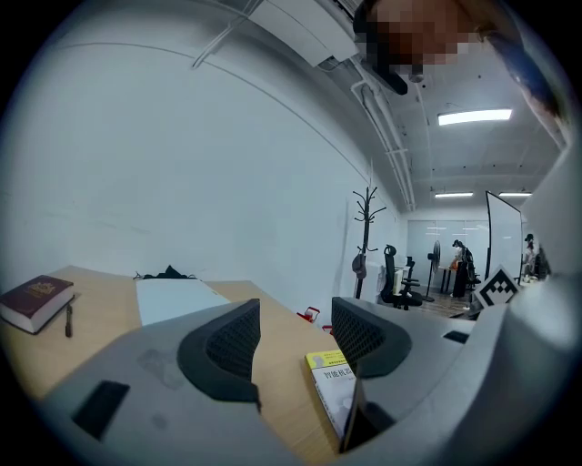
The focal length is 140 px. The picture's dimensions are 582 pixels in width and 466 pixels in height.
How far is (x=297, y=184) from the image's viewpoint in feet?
3.290

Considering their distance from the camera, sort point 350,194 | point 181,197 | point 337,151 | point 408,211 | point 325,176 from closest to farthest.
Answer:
point 181,197 → point 325,176 → point 337,151 → point 350,194 → point 408,211

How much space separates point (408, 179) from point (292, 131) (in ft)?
9.820

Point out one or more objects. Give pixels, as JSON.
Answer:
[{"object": "book", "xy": [334, 389]}]

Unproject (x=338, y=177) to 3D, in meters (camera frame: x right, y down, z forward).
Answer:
(0.503, -0.590, 1.383)

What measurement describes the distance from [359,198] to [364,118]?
1.817 m

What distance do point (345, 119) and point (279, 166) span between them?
156.4 cm

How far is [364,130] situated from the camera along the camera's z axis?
204.6 centimetres

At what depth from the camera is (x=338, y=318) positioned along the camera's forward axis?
0.081 meters

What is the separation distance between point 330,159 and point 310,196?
53.8 centimetres

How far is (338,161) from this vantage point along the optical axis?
1387 mm

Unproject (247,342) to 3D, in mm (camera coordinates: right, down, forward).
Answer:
(-28, 71, 72)

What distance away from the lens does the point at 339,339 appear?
0.077 metres

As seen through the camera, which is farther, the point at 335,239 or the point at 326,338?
the point at 335,239

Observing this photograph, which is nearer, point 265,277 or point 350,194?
point 265,277

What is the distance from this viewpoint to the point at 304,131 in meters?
1.039

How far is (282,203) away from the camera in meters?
0.916

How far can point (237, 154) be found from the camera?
0.697m
